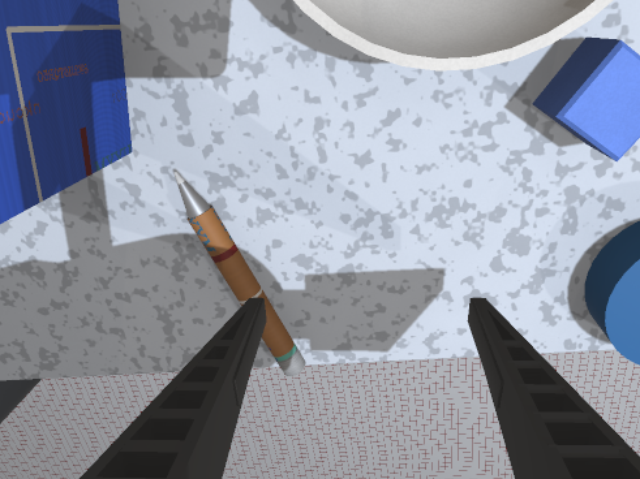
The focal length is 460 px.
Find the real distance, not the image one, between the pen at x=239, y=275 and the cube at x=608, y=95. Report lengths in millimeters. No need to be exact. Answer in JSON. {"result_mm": 143}
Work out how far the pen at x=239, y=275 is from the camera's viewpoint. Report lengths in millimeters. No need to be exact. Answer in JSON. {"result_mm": 187}
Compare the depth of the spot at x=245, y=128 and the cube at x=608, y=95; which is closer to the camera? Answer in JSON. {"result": "cube at x=608, y=95"}
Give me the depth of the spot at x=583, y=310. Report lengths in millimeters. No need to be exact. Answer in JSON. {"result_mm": 189}
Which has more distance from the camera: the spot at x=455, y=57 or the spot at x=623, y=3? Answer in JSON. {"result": "spot at x=623, y=3"}
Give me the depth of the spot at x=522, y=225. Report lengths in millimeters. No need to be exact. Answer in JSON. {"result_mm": 176}
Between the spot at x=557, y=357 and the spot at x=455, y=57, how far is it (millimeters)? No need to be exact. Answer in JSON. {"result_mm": 982}
